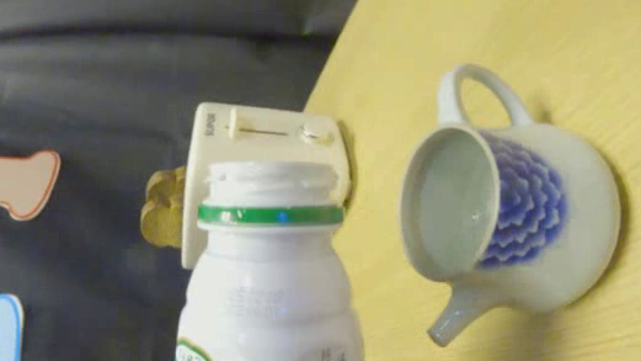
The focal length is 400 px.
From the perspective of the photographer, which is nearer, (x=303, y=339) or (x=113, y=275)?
(x=303, y=339)

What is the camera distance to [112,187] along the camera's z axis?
0.538 m

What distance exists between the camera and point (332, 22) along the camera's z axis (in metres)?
0.685

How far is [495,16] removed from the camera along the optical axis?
0.226 metres

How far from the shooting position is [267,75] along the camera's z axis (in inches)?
28.24

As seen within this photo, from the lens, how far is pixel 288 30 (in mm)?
695

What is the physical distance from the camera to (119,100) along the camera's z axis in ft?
2.069

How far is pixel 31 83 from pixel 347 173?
64.7cm

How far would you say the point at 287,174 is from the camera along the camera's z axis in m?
0.094

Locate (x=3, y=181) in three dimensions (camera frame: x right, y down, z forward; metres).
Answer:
(-0.514, -0.024, 0.495)

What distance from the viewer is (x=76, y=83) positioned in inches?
24.32

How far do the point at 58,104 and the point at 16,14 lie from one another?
0.260m

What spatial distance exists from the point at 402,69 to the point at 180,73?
465 millimetres

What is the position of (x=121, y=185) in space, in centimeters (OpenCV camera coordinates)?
(-30.2, 0.0, 54.7)

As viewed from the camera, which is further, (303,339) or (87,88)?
(87,88)

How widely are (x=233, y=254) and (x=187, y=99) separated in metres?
0.640
